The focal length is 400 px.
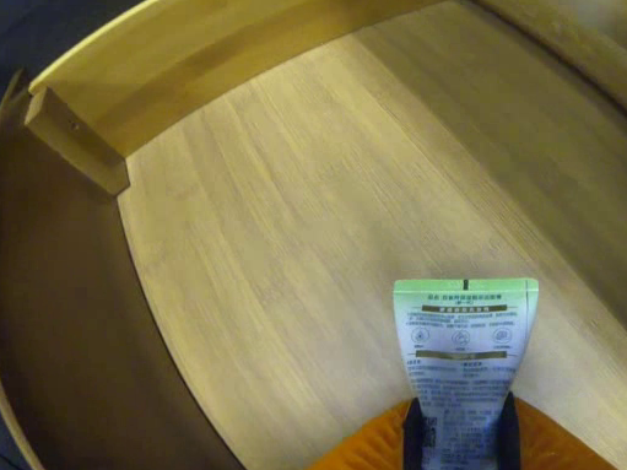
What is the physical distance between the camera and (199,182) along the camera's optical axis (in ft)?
0.748

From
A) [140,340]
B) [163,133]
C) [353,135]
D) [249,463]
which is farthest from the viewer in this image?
[163,133]

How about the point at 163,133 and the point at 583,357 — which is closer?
the point at 583,357

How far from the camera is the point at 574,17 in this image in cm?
8.1

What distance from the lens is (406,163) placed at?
195 millimetres

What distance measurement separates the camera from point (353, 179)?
199mm

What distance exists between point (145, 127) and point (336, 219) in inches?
6.29

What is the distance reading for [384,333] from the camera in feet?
0.533

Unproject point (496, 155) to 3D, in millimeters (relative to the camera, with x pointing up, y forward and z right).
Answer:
(48, 185, 90)

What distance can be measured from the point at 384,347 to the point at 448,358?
4.1 centimetres

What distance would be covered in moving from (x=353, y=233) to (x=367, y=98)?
96 mm

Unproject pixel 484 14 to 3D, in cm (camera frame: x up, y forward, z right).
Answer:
(19.1, 23.7, 10.7)

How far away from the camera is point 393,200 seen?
0.188 m

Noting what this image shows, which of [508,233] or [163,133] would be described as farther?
[163,133]

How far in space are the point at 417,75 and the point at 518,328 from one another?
0.597ft

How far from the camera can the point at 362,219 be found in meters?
0.188

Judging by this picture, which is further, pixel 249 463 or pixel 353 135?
pixel 353 135

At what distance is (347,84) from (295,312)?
154 millimetres

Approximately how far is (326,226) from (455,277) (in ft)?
0.217

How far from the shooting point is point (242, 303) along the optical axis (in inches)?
7.37

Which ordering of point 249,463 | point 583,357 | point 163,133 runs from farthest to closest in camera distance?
point 163,133 → point 249,463 → point 583,357

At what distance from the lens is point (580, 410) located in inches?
4.90

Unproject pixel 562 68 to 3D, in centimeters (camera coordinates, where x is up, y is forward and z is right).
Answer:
(12.8, 20.0, 14.7)
